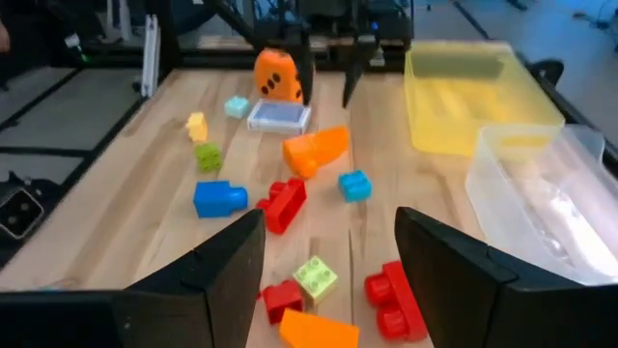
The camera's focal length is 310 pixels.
1. Suppose a radar at the camera lens pinged once. Would the echo off the orange block at (312, 150) arrive after the echo off the red block at (387, 286)?
yes
2. Suppose the red block at (387, 286) were placed in the orange block at (312, 150)'s spot. Would it appear larger in the camera image than it does now?
no
3. If you crop this photo a little at a time from the bottom edge, which of the orange block at (312, 150) or the red block at (387, 286) gets cut off first?
the red block
